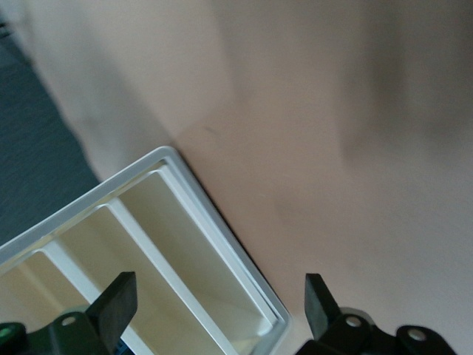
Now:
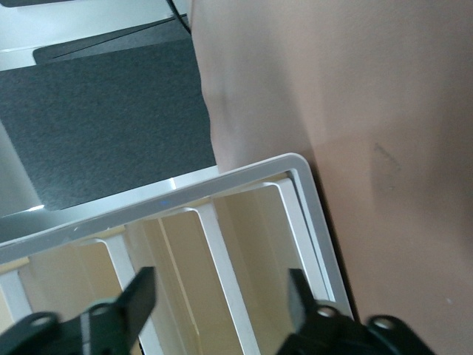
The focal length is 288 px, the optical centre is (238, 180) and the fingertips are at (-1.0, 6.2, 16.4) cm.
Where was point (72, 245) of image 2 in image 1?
[14, 260]
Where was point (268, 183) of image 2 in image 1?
[152, 171]
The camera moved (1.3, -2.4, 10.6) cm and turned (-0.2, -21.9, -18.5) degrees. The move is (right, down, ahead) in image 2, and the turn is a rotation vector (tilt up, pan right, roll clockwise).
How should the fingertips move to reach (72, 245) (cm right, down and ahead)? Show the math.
In image 1: (14, 260)
Lens distortion: small
With the camera's turn undone = (14, 260) rotated by (0.2, 21.9, 18.5) degrees = (144, 199)
Disparity in x = 144 - 72 = 72 px
Pixels from centre = 144 - 238 = -94 px
Depth = (focal length * move right - pixels from centre * move ahead) / disparity = (288 * 1.3 - (-94) * 10.6) / 72 = (374.4 - (-996.4)) / 72 = 1370.8 / 72 = 19.0 cm
Right of the camera = (x - centre x) * depth / focal length = (72 - 238) * 19.0 / 288 = -11.0 cm
Down from the camera = (y - centre y) * depth / focal length = (245 - 180) * 19.0 / 288 = 4.3 cm
Offset = (right, down, depth) - fingertips = (-11.0, 4.3, 19.0) - (-1.0, 6.2, 16.4) = (-10.0, -1.9, 2.6) cm
Between the fingers? no
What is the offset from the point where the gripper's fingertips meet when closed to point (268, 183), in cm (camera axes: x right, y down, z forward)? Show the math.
In image 1: (152, 171)
Lens distortion: small
With the camera's turn undone = (152, 171) rotated by (0.2, 21.9, 18.5) degrees = (270, 162)
Disparity in y = 162 - 183 = -21 px
Pixels from centre = 162 - 180 = -18 px
Depth = (focal length * move down - pixels from centre * move ahead) / disparity = (288 * (-2.4) - (-18) * 10.6) / (-21) = (-691.2 - (-190.8)) / (-21) = -500.4 / (-21) = 23.8 cm
Right of the camera = (x - centre x) * depth / focal length = (268 - 238) * 23.8 / 288 = 2.5 cm
Down from the camera = (y - centre y) * depth / focal length = (183 - 180) * 23.8 / 288 = 0.2 cm
Offset = (right, down, depth) - fingertips = (2.5, 0.2, 23.8) - (-1.0, 6.2, 16.4) = (3.5, -6.0, 7.4) cm
Between the fingers? no
